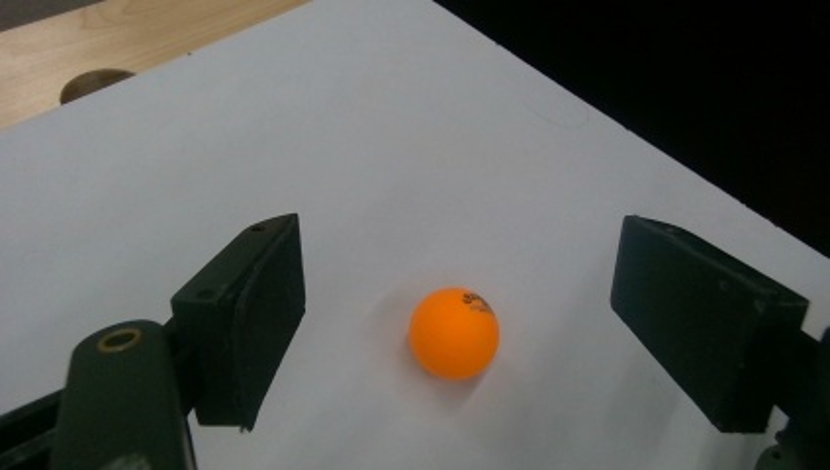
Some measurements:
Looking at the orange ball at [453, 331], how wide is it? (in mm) 40 millimeters
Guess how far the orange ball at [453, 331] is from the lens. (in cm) 17.7 centimeters
